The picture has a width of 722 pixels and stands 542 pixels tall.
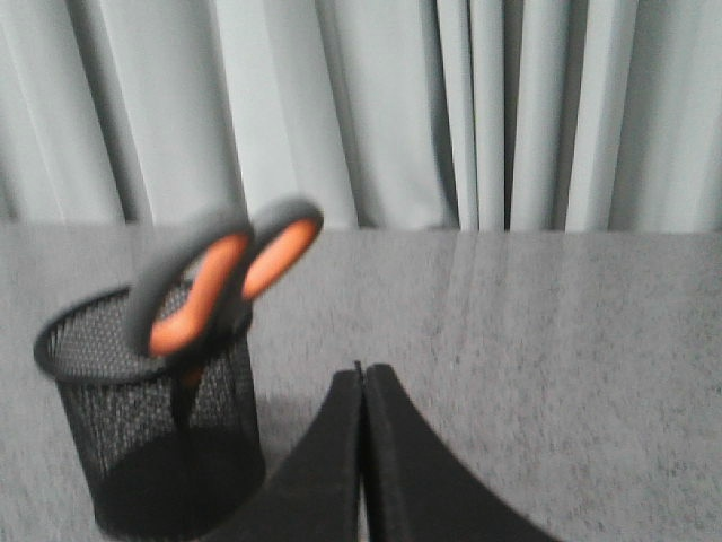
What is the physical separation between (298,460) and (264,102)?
1.786 ft

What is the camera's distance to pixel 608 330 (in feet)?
1.311

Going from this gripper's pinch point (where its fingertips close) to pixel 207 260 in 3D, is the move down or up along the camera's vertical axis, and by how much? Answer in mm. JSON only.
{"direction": "up", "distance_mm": 32}

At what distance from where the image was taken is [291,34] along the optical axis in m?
0.543

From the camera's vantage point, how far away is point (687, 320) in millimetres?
409

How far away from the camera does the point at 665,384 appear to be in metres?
0.341

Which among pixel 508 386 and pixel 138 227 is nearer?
pixel 508 386

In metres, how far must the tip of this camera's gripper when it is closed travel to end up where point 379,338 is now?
0.284

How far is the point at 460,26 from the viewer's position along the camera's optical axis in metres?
0.538

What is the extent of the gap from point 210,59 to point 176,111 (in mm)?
67

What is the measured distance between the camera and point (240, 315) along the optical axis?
239 millimetres

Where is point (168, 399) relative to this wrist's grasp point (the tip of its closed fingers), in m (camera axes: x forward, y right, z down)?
(0.099, -0.077, 0.023)

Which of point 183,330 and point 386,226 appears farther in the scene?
point 386,226

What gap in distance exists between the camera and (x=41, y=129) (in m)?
0.623

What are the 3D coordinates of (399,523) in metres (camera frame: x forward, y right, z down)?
(0.063, 0.004, 0.030)

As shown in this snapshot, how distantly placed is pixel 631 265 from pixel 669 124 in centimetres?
18.0

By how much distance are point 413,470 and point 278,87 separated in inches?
21.24

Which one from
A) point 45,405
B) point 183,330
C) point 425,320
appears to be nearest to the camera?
point 183,330

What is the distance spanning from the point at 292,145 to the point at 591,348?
36.4 centimetres

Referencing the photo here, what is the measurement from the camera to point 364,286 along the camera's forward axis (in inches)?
18.92

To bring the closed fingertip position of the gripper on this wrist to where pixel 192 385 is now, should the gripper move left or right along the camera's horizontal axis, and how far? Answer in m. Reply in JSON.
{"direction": "left", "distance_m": 0.068}

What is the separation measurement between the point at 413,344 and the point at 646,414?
0.149 metres

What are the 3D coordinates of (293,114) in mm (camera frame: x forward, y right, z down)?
(575, -74, -150)

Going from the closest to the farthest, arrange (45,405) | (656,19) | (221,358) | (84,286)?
(221,358), (45,405), (84,286), (656,19)

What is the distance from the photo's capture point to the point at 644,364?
361mm

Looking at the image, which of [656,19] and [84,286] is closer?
[84,286]

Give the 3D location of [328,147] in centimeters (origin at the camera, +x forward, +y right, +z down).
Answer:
(59.4, -3.9, -12.0)
